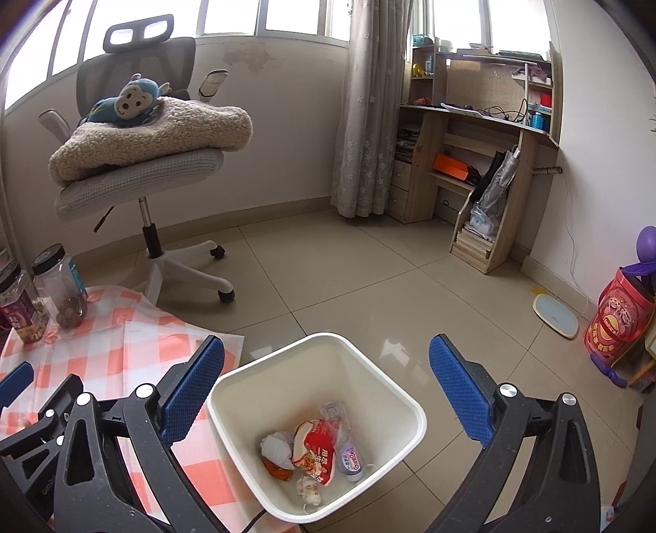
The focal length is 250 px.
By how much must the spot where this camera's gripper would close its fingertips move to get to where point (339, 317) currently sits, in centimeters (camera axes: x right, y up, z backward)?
(3.6, -12.0, -66.8)

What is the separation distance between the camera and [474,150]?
1146 millimetres

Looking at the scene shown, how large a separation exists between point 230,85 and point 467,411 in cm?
139.7

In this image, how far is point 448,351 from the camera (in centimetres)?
9.1

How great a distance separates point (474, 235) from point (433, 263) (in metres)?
0.26

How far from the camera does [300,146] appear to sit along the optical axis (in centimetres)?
130.5

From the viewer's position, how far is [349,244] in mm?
1216

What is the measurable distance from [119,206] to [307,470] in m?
1.36

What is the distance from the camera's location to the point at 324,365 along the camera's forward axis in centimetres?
39.3

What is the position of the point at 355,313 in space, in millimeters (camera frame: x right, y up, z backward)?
(89, -149, -817)

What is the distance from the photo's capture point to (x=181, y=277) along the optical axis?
2.469 ft

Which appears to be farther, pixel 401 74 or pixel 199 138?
pixel 401 74

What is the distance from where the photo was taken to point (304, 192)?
57.74 inches

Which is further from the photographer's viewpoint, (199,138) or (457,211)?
(457,211)

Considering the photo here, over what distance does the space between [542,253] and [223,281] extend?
1.45m

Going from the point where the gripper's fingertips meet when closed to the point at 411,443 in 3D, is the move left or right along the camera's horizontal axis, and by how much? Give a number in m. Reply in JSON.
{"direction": "right", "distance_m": 0.097}

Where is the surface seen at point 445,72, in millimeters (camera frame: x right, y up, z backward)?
(790, 1311, -1175)

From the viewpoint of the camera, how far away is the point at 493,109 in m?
0.94

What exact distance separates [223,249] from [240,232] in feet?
0.83

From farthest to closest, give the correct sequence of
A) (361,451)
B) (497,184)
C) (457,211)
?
(457,211) > (497,184) > (361,451)

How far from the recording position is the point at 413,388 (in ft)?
1.89

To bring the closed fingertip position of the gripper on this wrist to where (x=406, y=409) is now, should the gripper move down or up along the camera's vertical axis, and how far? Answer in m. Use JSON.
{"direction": "down", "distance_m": 0.150}

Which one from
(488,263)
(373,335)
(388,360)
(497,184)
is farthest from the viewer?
(488,263)

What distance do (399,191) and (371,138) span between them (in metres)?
0.38

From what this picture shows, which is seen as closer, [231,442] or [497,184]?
[231,442]

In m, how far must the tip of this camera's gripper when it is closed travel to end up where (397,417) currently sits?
0.27

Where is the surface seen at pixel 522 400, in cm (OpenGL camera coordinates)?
(6.2, -4.2, -5.5)
